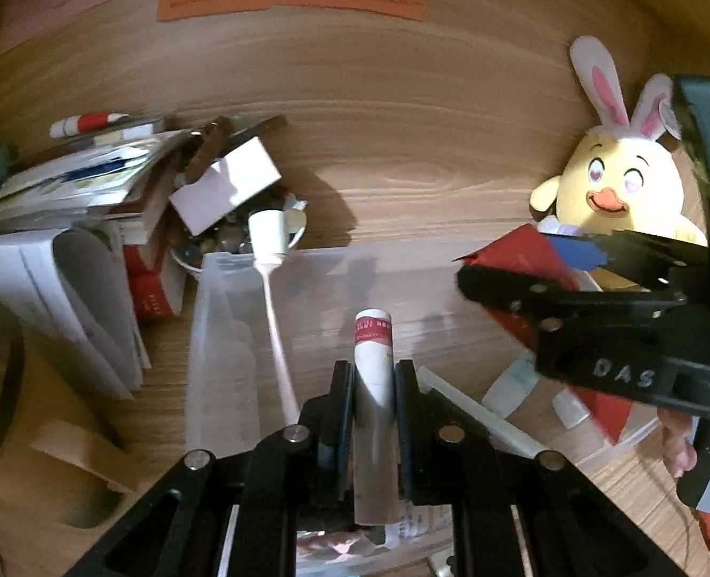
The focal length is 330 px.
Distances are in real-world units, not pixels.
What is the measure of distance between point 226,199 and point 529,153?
31.8 centimetres

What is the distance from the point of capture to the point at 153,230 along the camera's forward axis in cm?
18.7

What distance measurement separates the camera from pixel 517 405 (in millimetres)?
195

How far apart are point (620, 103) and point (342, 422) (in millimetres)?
398

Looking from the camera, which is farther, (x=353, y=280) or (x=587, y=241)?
(x=353, y=280)

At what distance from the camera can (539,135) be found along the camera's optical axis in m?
0.30

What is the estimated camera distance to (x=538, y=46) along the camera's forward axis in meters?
0.22

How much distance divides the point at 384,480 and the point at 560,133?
15.43 inches

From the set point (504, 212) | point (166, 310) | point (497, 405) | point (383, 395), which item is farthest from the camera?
point (504, 212)

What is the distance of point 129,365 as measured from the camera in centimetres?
17.7

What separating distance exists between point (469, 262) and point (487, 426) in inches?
3.80

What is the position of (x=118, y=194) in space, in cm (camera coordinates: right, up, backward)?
(-11.4, 4.4, -12.2)

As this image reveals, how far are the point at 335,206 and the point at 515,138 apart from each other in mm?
208

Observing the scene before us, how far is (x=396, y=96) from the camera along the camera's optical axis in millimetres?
246

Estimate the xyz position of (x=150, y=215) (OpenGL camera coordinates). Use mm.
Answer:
(-129, 45, -173)

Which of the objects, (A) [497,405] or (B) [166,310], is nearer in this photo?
(A) [497,405]

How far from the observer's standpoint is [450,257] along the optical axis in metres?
0.21

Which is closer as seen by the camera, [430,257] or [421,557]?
[421,557]

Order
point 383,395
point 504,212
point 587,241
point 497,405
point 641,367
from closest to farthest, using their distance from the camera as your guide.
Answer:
1. point 641,367
2. point 383,395
3. point 587,241
4. point 497,405
5. point 504,212

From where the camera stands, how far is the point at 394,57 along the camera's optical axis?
0.723ft

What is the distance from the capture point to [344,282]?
0.21 m

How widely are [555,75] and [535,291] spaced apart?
295mm

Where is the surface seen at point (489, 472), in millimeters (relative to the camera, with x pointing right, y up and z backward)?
(29, -41, -60)
